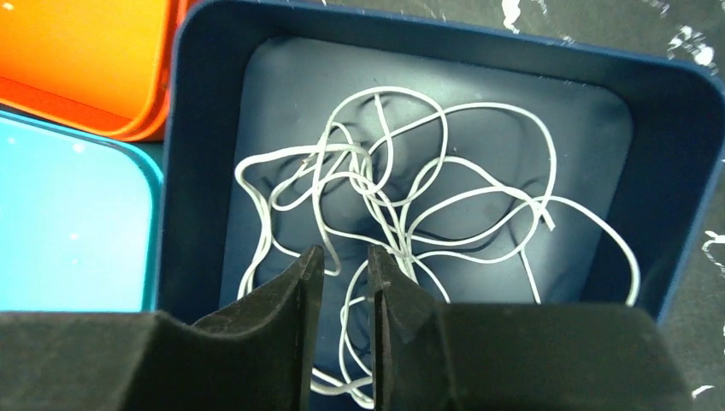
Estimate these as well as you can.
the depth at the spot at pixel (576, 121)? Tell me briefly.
In this image, the depth of the spot at pixel (576, 121) is roughly 6.4 in.

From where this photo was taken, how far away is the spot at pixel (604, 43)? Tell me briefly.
The camera sees the spot at pixel (604, 43) at a depth of 6.2 in.

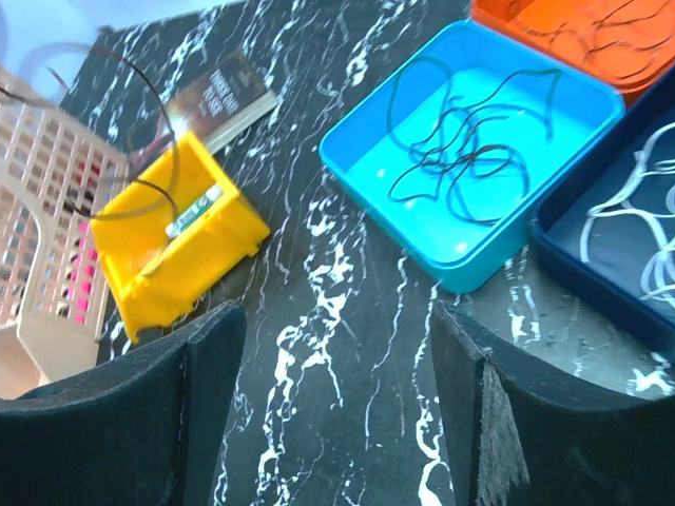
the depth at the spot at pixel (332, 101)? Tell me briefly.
In this image, the depth of the spot at pixel (332, 101) is roughly 17.6 in.

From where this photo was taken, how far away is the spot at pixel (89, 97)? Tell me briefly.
The camera sees the spot at pixel (89, 97) at a depth of 25.7 in.

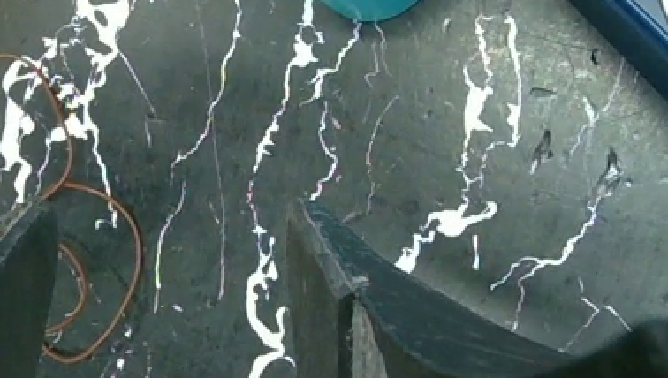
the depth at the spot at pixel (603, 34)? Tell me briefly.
In this image, the depth of the spot at pixel (603, 34) is roughly 10.0 in.

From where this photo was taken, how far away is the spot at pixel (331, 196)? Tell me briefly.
The camera sees the spot at pixel (331, 196) at a depth of 11.2 in.

